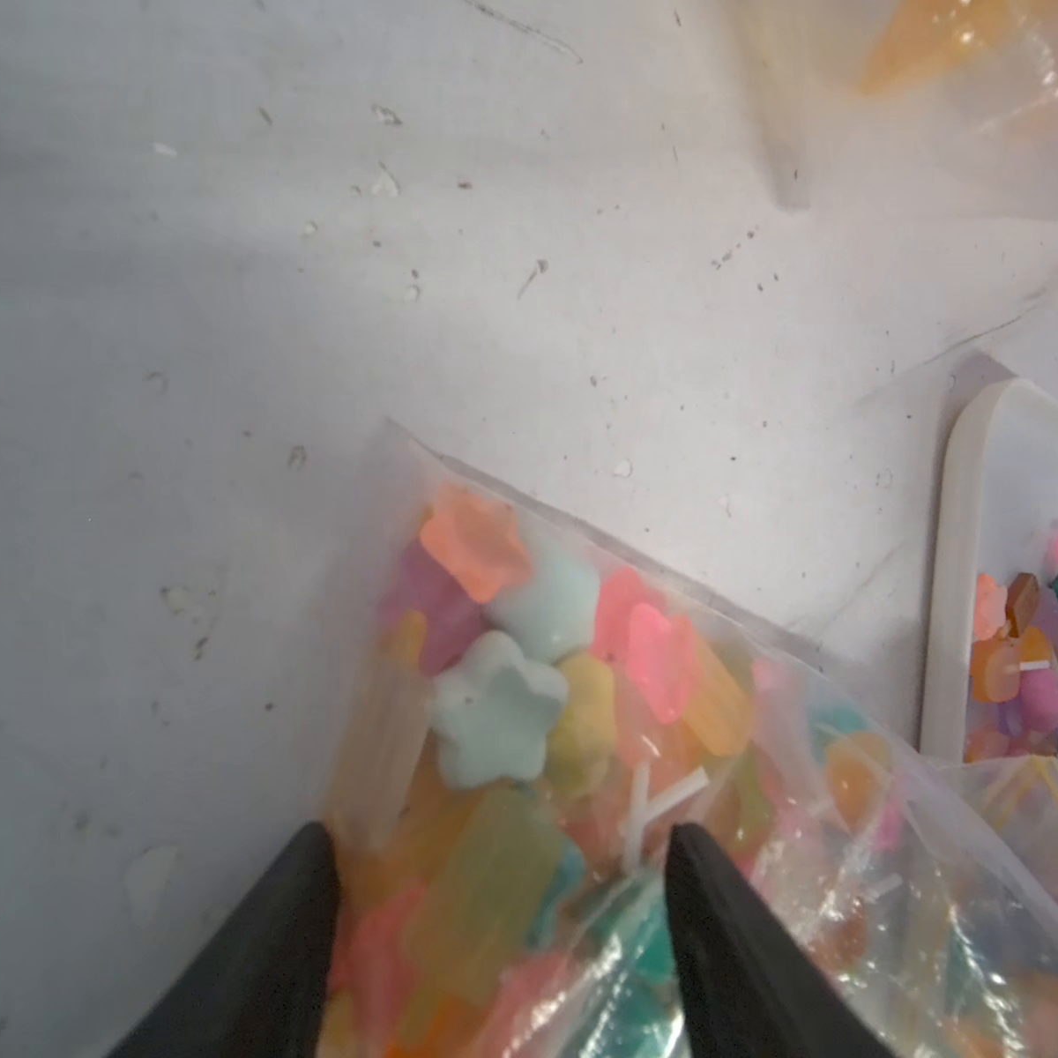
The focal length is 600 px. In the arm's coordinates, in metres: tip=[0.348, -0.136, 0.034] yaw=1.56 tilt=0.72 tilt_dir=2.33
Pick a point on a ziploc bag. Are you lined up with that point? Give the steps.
Ziploc bag: pixel (555, 648)
Spot straight below the gripper: (512, 857)
Offset right in the picture ≈ 0.011 m
Offset up in the picture ≈ 0.030 m
Picture right, in the arm's axes = (cos(yaw), sin(yaw)) = (cos(1.56), sin(1.56)) = (0.011, 1.000)
Picture up, in the arm's axes = (-sin(yaw), cos(yaw)) = (-1.000, 0.011)
Move = offset right × picture right + offset up × picture up = 0.011 × (0.011, 1.000) + 0.030 × (-1.000, 0.011) = (-0.030, 0.011) m
New position = tip + move = (0.348, -0.136) + (-0.030, 0.011) = (0.318, -0.125) m
Distance to move = √((-0.030)² + 0.011²) = 0.032 m
Lined up (within 0.02 m)? 0.032 ≥ 0.02, so no
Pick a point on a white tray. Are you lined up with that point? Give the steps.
White tray: pixel (1037, 475)
Spot straight below the gripper: (512, 857)
Offset right in the picture ≈ 0.264 m
Offset up in the picture ≈ 0.068 m
Picture right, in the arm's axes = (cos(yaw), sin(yaw)) = (cos(1.56), sin(1.56)) = (0.011, 1.000)
Picture up, in the arm's axes = (-sin(yaw), cos(yaw)) = (-1.000, 0.011)
Move = offset right × picture right + offset up × picture up = 0.264 × (0.011, 1.000) + 0.068 × (-1.000, 0.011) = (-0.065, 0.265) m
New position = tip + move = (0.348, -0.136) + (-0.065, 0.265) = (0.283, 0.129) m
Distance to move = √((-0.065)² + 0.265²) = 0.273 m
Lined up (within 0.02 m)? 0.273 ≥ 0.02, so no
